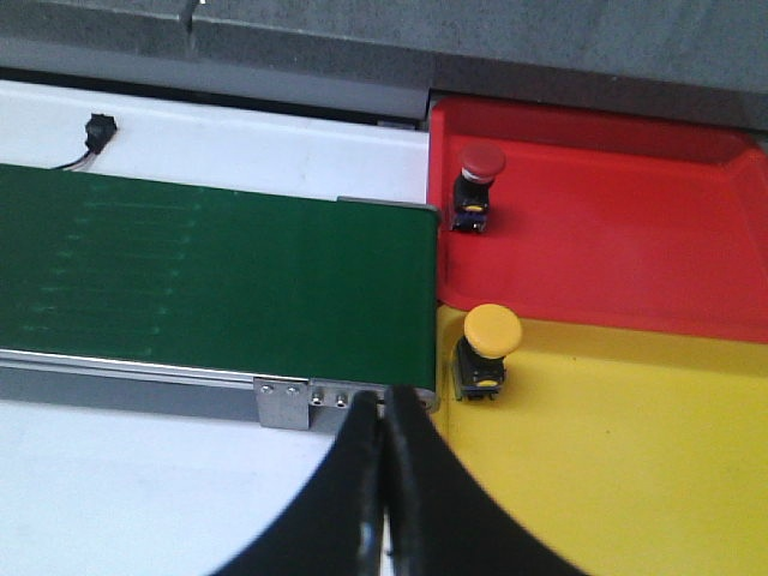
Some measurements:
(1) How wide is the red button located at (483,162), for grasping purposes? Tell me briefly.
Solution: roughly 34 millimetres
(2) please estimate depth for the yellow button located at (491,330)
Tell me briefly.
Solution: That's 376 millimetres.
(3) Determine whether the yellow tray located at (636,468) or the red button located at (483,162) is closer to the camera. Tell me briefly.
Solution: The yellow tray is nearer the lens.
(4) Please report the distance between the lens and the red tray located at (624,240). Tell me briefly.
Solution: Roughly 532 millimetres.
